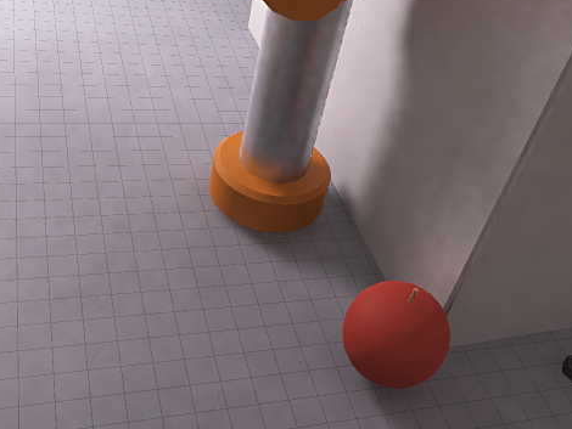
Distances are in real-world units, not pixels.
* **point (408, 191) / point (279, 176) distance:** 93 millimetres
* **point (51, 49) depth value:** 653 millimetres
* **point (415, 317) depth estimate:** 410 millimetres
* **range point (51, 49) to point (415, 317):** 428 millimetres
